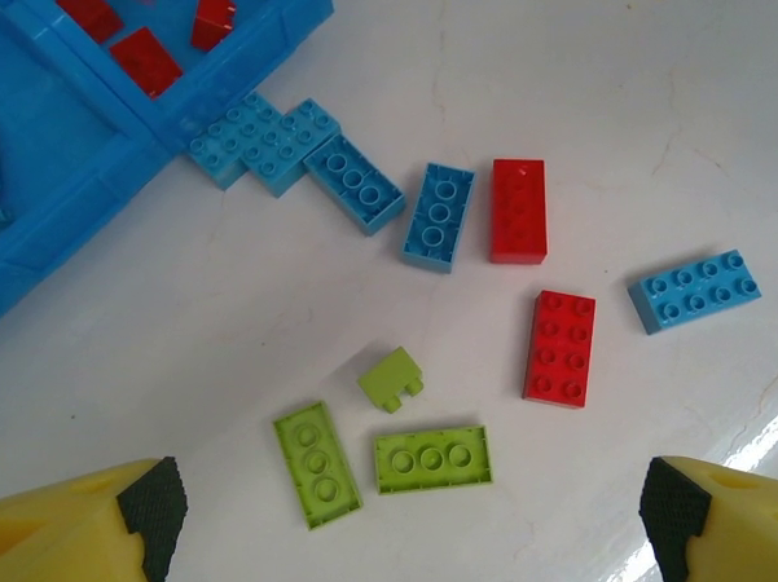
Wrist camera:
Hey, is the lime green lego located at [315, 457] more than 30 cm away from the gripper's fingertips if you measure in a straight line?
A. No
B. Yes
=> A
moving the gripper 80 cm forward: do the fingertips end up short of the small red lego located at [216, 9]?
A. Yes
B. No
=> B
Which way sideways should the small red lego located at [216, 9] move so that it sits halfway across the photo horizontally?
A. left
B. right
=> B
